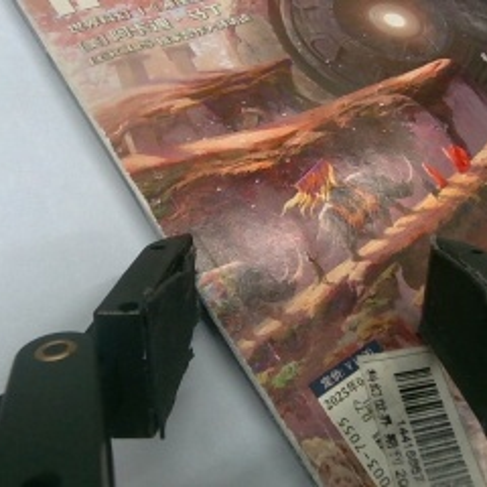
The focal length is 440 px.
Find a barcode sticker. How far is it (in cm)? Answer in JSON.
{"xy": [429, 416], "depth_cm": 8.5}
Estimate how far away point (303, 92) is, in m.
0.144
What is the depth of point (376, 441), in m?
0.093
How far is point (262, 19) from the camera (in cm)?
16.1
